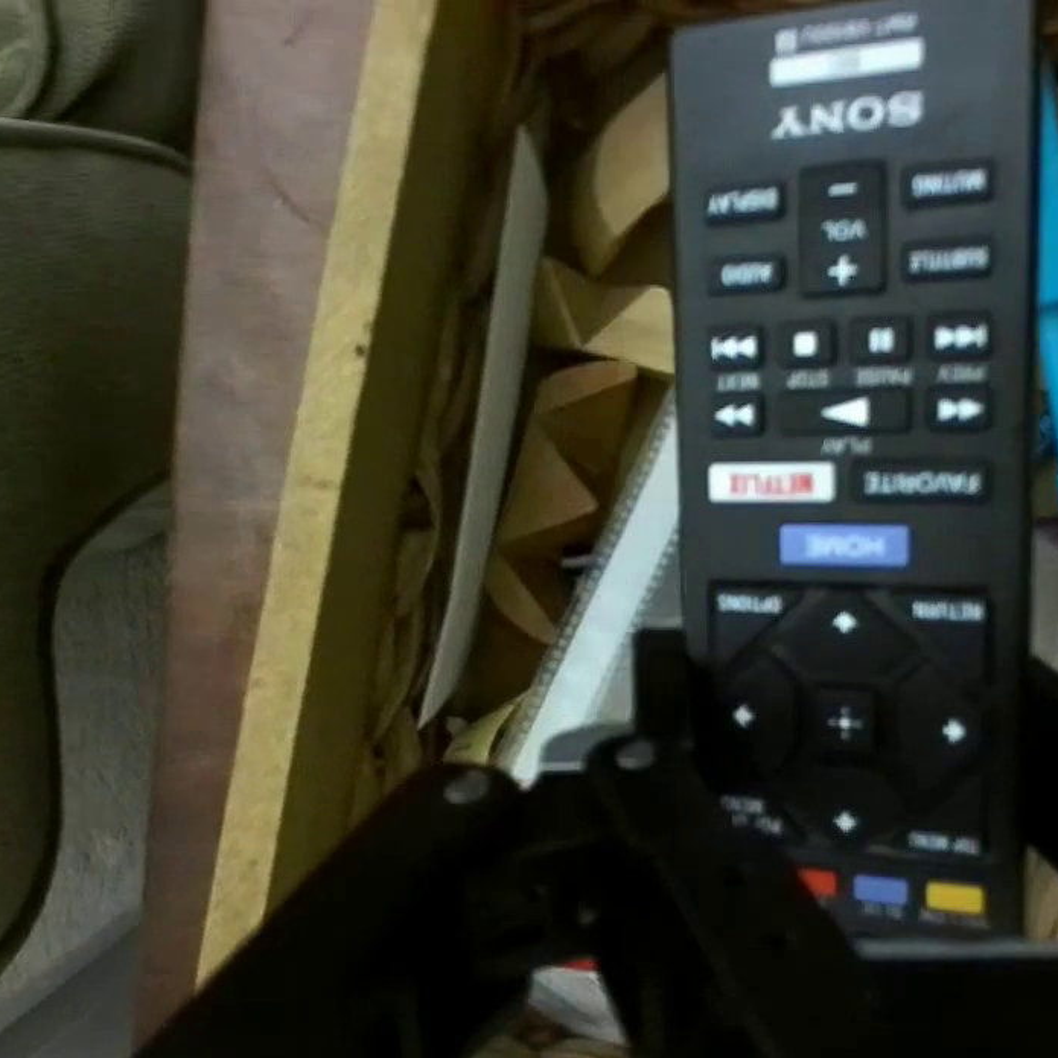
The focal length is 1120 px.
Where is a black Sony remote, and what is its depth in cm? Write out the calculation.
Pixel: (851, 108)
Endpoints: (681, 468), (1026, 468)
Apparent span = 1026 − 681 = 345 px
True span ≈ 4.4 cm
Distance from the camera = focal length × true span ÷ apparent span = 1120 × 4.4 ÷ 345 = 14.3 cm
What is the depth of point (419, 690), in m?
0.249
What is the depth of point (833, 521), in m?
0.146
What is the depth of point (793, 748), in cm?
15.1
